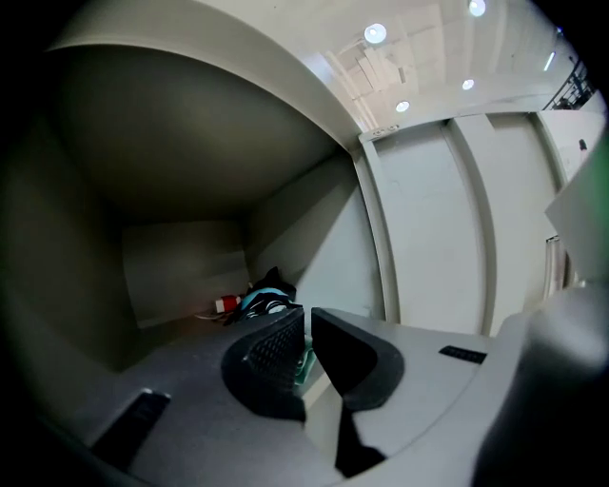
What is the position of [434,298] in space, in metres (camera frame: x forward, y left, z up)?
(0.116, -0.136, -0.060)

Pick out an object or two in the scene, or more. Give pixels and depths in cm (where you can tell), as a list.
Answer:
- umbrella (266, 297)
- open locker (182, 266): 25.4 cm

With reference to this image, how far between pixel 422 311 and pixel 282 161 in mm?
239

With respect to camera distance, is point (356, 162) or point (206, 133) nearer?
point (206, 133)

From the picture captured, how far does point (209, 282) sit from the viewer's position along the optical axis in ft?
0.948

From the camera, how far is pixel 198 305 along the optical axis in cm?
26.0

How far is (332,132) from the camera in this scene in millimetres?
118

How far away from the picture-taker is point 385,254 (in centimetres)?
12.8

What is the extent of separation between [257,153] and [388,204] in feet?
0.475

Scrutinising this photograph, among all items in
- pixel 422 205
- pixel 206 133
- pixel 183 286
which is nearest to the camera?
pixel 206 133

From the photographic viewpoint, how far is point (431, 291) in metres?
0.118

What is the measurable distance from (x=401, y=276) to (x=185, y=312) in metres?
0.393

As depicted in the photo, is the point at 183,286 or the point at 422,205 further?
the point at 183,286

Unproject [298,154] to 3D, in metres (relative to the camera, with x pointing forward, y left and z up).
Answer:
(0.155, 0.009, 0.104)

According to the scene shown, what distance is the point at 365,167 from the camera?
12.9cm

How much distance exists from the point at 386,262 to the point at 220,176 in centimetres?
21.9

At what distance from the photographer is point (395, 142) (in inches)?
4.75

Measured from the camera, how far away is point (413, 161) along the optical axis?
0.116 meters
